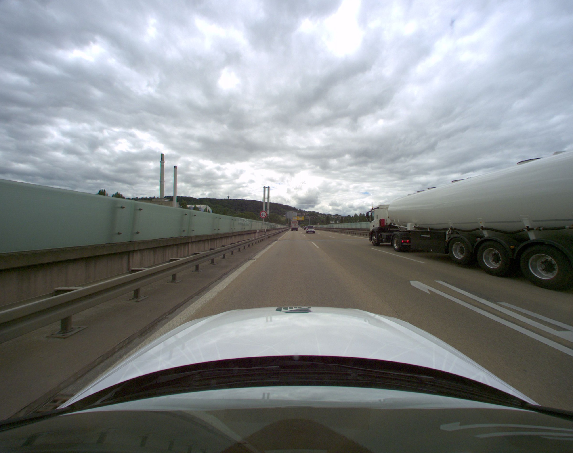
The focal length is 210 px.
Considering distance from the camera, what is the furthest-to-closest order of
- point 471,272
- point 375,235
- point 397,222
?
point 375,235 → point 397,222 → point 471,272

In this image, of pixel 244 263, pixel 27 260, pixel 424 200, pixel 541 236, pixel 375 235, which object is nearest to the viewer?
pixel 27 260

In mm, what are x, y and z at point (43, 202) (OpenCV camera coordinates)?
(-4030, -374, 3501)

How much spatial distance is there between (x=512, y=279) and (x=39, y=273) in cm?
1045

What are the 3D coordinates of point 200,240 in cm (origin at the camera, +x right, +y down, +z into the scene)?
(-391, 67, 933)

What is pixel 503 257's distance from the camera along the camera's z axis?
246 inches

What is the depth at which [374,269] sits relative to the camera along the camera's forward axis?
7.44 metres

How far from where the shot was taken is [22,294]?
322cm

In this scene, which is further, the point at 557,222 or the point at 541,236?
the point at 541,236

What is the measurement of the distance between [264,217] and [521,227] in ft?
59.6

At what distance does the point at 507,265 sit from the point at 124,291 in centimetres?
932

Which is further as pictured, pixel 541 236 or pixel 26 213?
pixel 541 236

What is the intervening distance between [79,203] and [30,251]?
110 centimetres

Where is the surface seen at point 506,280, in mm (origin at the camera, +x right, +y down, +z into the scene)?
(5839, 1480, 5807)

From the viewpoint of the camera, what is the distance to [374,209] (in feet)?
53.2

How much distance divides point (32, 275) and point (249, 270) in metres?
5.02

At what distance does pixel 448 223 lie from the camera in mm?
8571

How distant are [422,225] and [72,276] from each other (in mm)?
12614

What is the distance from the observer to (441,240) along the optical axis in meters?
8.75

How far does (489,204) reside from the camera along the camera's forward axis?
21.7 feet

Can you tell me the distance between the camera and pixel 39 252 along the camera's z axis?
335 cm

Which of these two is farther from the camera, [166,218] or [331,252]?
[331,252]

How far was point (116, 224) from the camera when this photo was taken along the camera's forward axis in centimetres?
485
